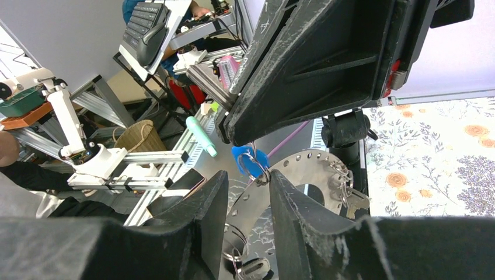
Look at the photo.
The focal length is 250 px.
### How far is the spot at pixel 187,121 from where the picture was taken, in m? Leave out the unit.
0.877

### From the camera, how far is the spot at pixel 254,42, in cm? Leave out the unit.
11.6

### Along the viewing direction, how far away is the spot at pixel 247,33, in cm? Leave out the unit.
74.3

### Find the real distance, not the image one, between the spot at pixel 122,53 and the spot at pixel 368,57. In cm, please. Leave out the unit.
84.8

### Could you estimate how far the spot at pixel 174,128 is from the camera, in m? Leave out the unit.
2.620

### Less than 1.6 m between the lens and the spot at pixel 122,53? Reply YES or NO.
YES

